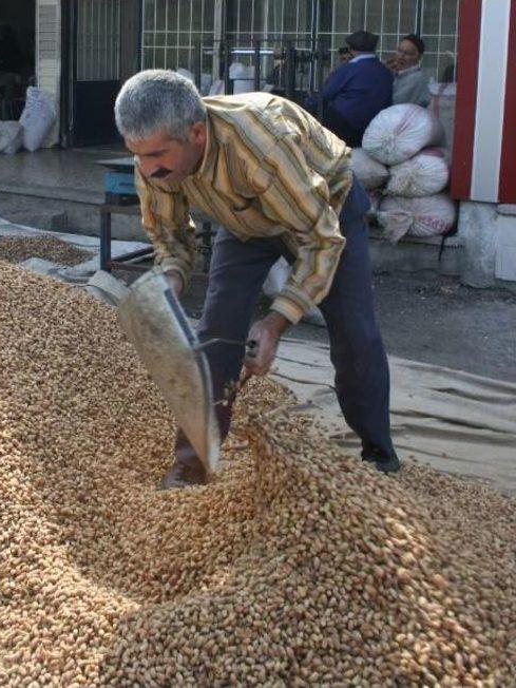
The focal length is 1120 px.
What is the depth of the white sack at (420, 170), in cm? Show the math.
Endpoints: (389, 173), (449, 173)
Actual size: about 33.5 cm
Apparent size = 449 - 389 = 60 px
Depth = focal length * actual size / apparent size = 1120 * 33.5 / 60 = 625.3 cm
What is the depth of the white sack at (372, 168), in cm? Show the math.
Endpoints: (351, 151), (387, 179)
Actual size: about 25.6 cm
Apparent size = sqrt((387 - 351)^2 + (179 - 151)^2) = 46 px
Depth = focal length * actual size / apparent size = 1120 * 25.6 / 46 = 623.3 cm
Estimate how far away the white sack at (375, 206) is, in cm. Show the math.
Endpoints: (373, 190), (374, 219)
Actual size: about 16.5 cm
Apparent size = sqrt((374 - 373)^2 + (219 - 190)^2) = 29 px
Depth = focal length * actual size / apparent size = 1120 * 16.5 / 29 = 637.2 cm
